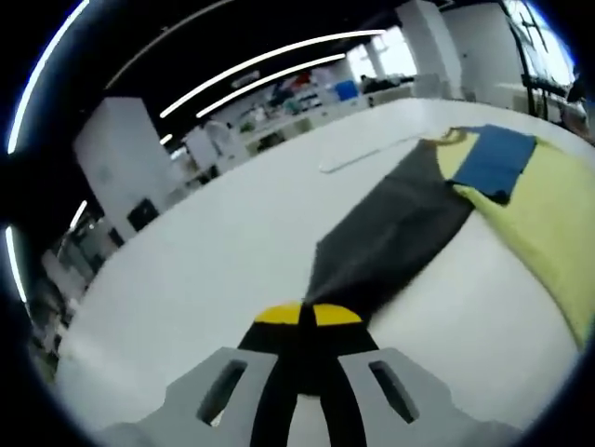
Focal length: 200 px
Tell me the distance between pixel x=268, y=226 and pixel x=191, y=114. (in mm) 6295 mm
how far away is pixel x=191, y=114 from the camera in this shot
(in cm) 462.6 cm
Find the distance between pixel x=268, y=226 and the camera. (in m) 0.300 m
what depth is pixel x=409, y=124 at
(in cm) 45.4 cm
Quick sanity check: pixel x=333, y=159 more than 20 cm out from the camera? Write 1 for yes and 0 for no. 1
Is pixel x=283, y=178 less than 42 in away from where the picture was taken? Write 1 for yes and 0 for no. 1
